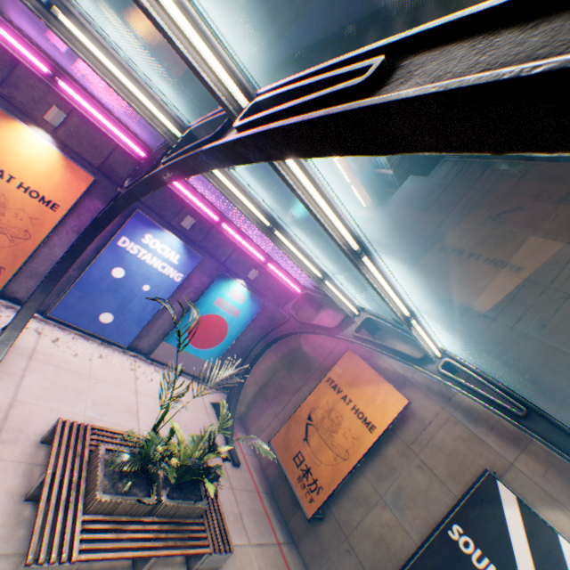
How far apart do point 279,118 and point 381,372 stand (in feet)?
30.4

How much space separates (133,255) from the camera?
9.34 meters

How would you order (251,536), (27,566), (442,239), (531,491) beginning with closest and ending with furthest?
(27,566)
(531,491)
(251,536)
(442,239)

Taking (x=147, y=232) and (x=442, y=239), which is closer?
(x=147, y=232)

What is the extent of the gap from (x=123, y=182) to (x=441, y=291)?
10906 mm

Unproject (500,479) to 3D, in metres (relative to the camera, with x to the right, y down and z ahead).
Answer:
(5.05, 4.55, 6.66)

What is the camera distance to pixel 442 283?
10.1 m

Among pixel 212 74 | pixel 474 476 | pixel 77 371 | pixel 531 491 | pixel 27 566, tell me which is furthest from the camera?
pixel 77 371

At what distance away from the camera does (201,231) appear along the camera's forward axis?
33.3 feet

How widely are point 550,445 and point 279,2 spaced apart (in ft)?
44.2

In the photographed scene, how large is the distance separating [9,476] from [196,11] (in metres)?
32.0

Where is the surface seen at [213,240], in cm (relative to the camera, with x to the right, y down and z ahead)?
(-264, -165, 1048)

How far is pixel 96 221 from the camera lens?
7.21 m

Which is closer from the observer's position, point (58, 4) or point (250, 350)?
point (58, 4)

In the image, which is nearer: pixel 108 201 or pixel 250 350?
pixel 108 201

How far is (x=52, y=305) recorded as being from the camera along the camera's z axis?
897cm

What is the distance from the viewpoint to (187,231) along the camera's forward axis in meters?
9.93

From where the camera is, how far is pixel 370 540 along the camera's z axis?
7.57 m

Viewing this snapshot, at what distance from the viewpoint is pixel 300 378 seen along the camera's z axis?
11.7 metres

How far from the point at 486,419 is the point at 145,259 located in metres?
11.0

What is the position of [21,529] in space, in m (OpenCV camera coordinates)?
(-4.25, 3.94, 4.60)

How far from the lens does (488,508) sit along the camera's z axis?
5.95m

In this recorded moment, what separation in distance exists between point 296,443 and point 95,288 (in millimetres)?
8268
